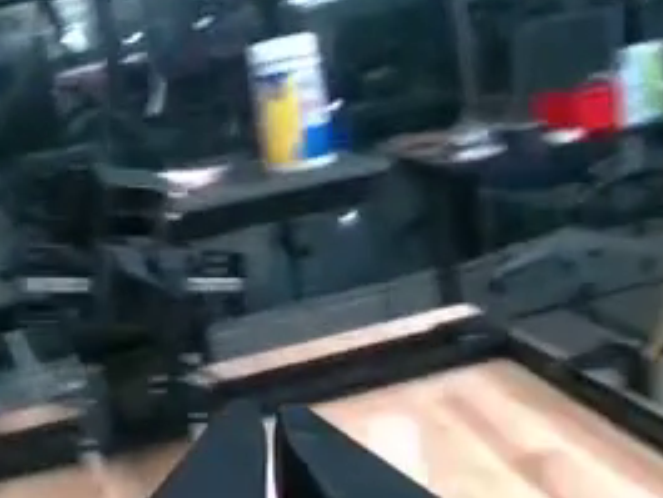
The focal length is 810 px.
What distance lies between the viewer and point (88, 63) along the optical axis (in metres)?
3.43

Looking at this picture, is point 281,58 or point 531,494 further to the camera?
point 281,58

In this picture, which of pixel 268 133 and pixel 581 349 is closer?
pixel 581 349

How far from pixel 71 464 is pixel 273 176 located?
29.92 inches

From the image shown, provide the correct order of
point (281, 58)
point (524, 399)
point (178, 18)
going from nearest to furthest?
point (524, 399) → point (281, 58) → point (178, 18)

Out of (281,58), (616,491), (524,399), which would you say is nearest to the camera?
(616,491)

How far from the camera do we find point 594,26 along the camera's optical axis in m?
3.31

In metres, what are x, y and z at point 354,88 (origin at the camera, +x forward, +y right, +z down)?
(3.803, 0.082, -0.722)

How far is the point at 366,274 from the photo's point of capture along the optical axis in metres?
3.76

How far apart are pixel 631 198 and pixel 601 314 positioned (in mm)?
580

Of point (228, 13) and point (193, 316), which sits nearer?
point (193, 316)

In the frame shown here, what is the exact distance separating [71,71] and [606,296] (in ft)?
8.04

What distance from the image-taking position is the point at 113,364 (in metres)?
0.74

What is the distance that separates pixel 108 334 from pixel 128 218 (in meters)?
0.16

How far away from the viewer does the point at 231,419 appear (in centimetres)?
10.0

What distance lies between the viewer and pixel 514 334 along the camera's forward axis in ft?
2.86

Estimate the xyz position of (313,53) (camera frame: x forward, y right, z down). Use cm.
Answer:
(144.2, -3.7, -33.6)

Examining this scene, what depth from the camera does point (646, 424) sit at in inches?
26.27

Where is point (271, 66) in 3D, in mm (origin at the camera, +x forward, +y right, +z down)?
(1405, -108, -309)

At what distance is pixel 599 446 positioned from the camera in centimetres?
65.8

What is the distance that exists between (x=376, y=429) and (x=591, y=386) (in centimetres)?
18.7

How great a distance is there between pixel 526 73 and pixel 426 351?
8.718 feet

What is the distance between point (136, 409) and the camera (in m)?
0.76
